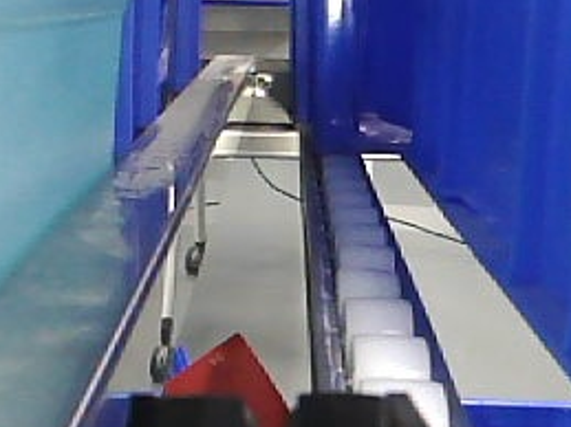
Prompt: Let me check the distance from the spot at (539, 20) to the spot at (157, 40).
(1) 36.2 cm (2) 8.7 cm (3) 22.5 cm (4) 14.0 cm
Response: 1

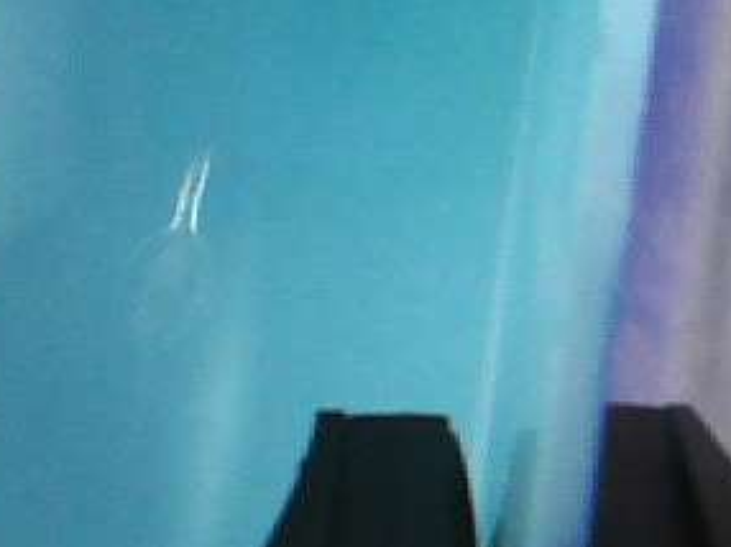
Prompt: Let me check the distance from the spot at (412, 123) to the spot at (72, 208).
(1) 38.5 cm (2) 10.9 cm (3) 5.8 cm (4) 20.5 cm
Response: 3

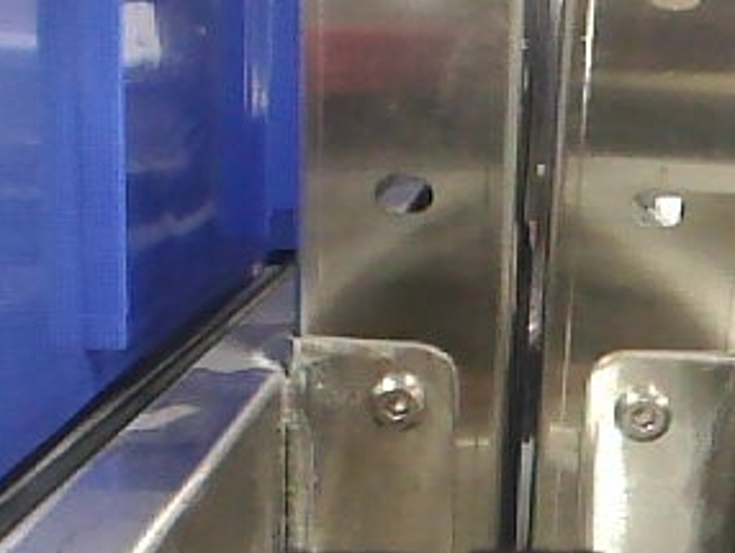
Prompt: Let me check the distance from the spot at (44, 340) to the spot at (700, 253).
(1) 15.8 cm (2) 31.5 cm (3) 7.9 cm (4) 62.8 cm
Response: 1

